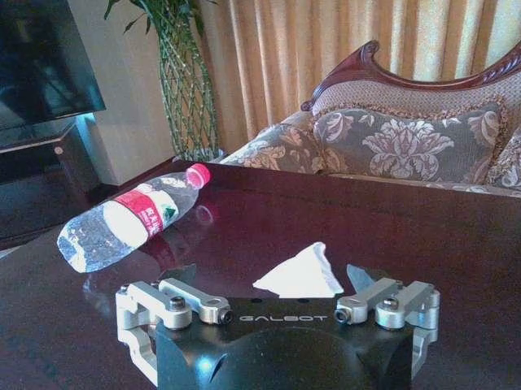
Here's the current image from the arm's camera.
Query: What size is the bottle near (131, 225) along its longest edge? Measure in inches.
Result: 8.3 inches
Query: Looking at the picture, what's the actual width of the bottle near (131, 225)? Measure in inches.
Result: 2.4 inches
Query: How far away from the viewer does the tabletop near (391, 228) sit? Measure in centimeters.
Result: 33.9 centimeters
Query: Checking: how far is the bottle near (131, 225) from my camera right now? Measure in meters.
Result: 0.344 meters
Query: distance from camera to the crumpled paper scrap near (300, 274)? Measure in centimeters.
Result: 26.6 centimeters
